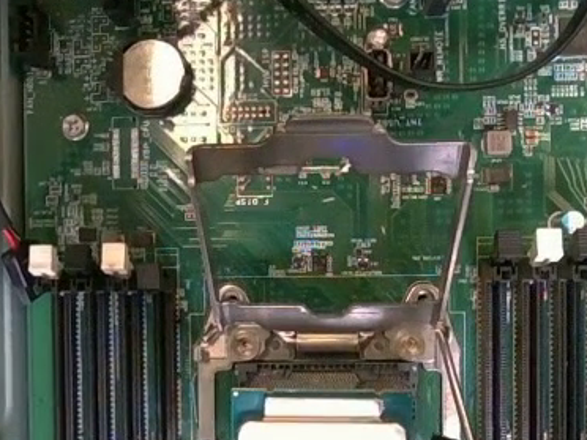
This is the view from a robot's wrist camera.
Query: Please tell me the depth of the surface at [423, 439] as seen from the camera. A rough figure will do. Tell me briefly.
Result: Somewhere near 7 in.
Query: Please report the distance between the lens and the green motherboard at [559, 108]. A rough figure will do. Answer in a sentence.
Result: It's about 7 in away.
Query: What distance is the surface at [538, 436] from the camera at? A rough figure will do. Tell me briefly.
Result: Roughly 7 in.
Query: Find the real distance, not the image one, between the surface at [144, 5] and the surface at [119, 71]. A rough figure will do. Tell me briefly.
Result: 1 in or so.
